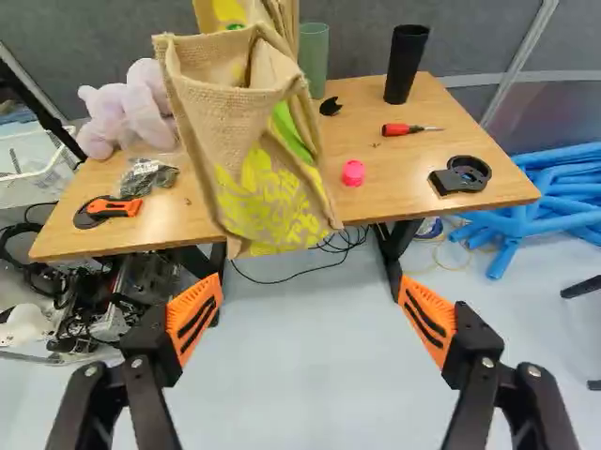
* **nearer of the red screwdriver at (399, 129) and point (553, 121):** the red screwdriver at (399, 129)
* **greater camera distance (the orange-and-black cutter at (114, 209), the green cup at (315, 58)):** the green cup
* **the black tumbler at (406, 64) distance from lens:** 583 millimetres
* **the wooden table at (404, 187)/point (362, 310) farther from lens:** point (362, 310)
* **the pale pink plush toy at (132, 107) distance from viewpoint:** 495 millimetres
* **point (60, 137) depth:** 580 millimetres
* **nearest to cam (point (429, 177)|point (209, 340)):** point (429, 177)
